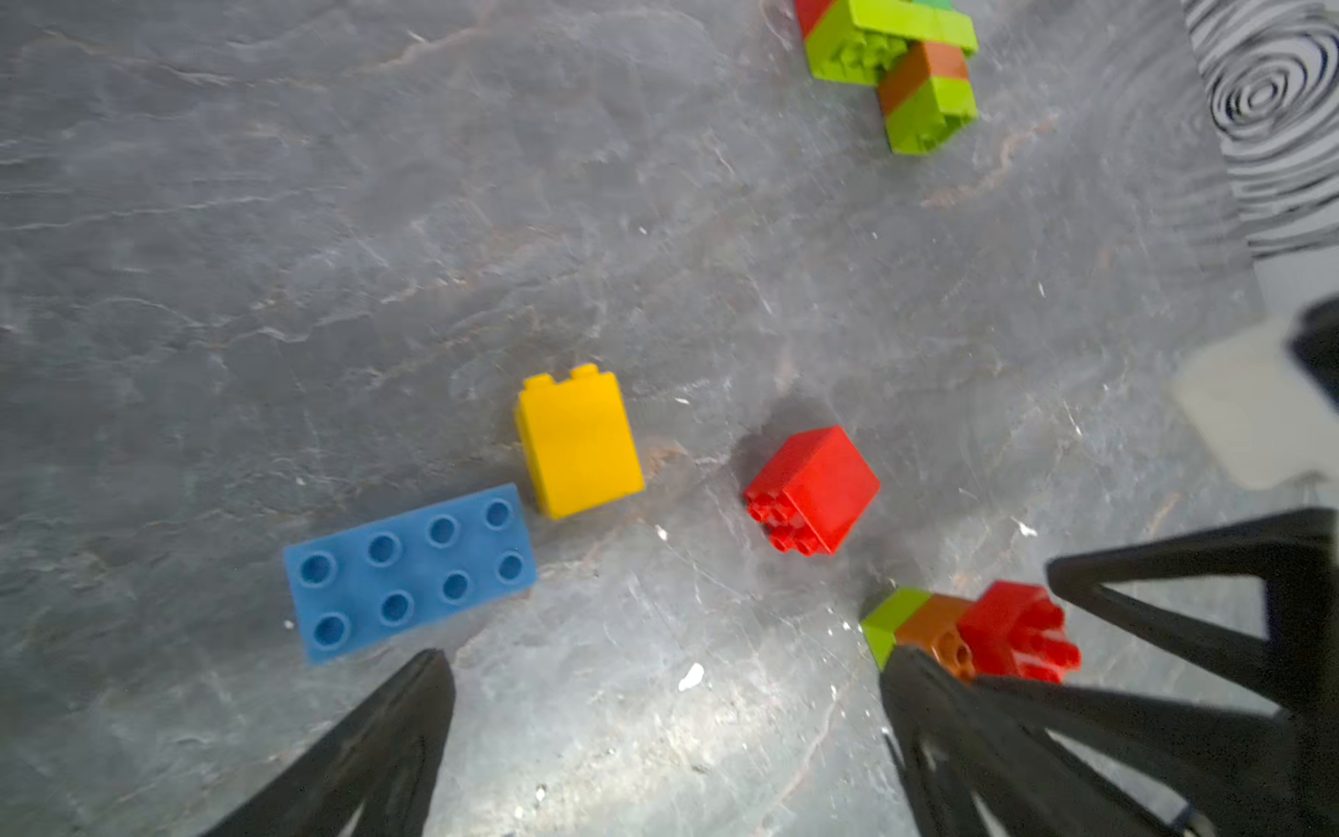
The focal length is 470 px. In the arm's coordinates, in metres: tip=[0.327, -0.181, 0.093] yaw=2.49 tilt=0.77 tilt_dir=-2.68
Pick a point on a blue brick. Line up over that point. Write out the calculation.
Blue brick: at (397, 573)
Spot straight below the gripper: (573, 615)
Offset right in the picture ≈ -0.057 m
Offset up in the picture ≈ 0.018 m
Picture right, in the arm's axes = (cos(yaw), sin(yaw)) = (cos(2.49), sin(2.49)) = (-0.795, 0.606)
Picture up, in the arm's axes = (-sin(yaw), cos(yaw)) = (-0.606, -0.795)
Move = offset right * picture right + offset up * picture up = -0.057 * (-0.795, 0.606) + 0.018 * (-0.606, -0.795) = (0.034, -0.049) m
New position = tip + move = (0.327, -0.181) + (0.034, -0.049) = (0.361, -0.230) m
Length of the move = sqrt(0.034^2 + (-0.049)^2) = 0.060 m
Lined up to begin with (within 0.02 m)? 0.060 >= 0.02, so no
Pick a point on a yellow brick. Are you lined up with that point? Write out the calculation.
Yellow brick: at (574, 428)
Spot straight below the gripper: (573, 615)
Offset right in the picture ≈ -0.009 m
Offset up in the picture ≈ 0.060 m
Picture right, in the arm's axes = (cos(yaw), sin(yaw)) = (cos(2.49), sin(2.49)) = (-0.795, 0.606)
Picture up, in the arm's axes = (-sin(yaw), cos(yaw)) = (-0.606, -0.795)
Move = offset right * picture right + offset up * picture up = -0.009 * (-0.795, 0.606) + 0.060 * (-0.606, -0.795) = (-0.029, -0.053) m
New position = tip + move = (0.327, -0.181) + (-0.029, -0.053) = (0.298, -0.234) m
Length of the move = sqrt((-0.029)^2 + (-0.053)^2) = 0.060 m
Lined up (within 0.02 m)? 0.060 >= 0.02, so no
